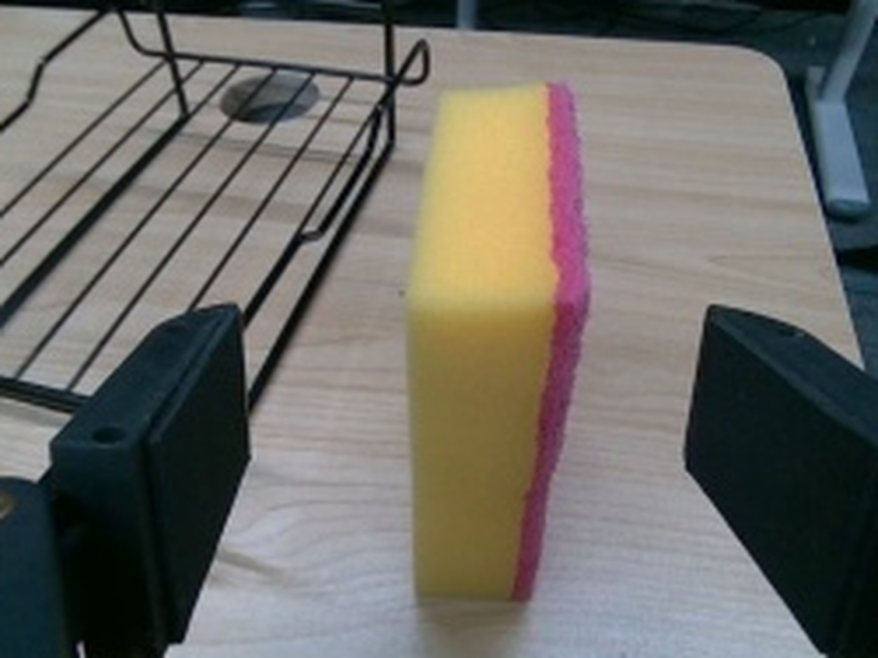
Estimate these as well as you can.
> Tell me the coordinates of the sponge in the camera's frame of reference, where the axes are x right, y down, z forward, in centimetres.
[1.5, -1.0, 12.3]
